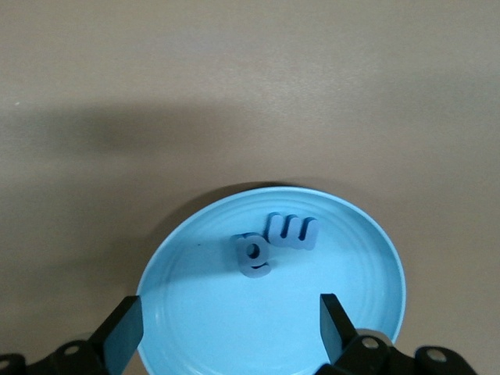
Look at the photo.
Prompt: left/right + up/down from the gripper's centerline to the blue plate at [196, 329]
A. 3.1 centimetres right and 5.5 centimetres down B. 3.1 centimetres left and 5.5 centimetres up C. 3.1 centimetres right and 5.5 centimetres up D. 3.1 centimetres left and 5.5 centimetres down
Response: D

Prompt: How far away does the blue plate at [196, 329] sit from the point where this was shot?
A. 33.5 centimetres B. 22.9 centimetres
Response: B

